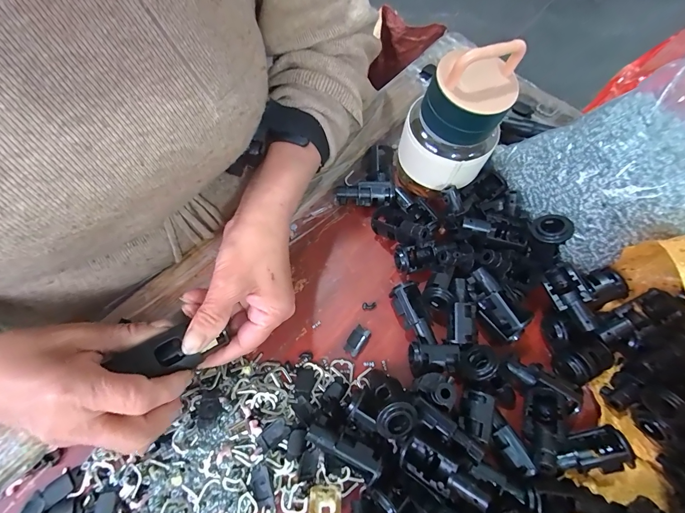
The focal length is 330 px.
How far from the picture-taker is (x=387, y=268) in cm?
29.9

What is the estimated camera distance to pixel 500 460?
232 millimetres

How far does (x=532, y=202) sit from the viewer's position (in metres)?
0.277

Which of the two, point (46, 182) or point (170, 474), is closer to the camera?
point (46, 182)

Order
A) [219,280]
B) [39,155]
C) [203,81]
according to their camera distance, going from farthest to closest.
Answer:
[219,280] → [203,81] → [39,155]

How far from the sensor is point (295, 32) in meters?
0.253

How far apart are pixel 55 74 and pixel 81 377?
148mm

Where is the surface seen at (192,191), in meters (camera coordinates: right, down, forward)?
(-0.097, -0.042, 0.216)

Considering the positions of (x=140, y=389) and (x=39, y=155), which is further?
(x=140, y=389)

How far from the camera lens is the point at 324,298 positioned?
28.9cm

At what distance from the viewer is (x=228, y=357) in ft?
0.768

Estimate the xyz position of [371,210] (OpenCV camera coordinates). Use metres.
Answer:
(0.028, -0.044, 0.317)

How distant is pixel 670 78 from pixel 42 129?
38.7 centimetres

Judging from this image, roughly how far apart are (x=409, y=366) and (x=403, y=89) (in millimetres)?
288

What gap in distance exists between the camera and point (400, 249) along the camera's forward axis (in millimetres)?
280

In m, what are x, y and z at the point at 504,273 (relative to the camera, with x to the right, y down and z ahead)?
(0.126, 0.014, 0.258)

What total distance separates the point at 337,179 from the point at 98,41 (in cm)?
20.7

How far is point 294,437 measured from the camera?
234 mm

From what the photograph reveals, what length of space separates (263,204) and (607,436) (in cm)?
28.7

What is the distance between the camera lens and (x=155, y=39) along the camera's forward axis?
15.6cm

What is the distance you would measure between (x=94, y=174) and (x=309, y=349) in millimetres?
185

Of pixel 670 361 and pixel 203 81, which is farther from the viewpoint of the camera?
pixel 670 361

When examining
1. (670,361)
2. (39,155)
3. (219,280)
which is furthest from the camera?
(670,361)
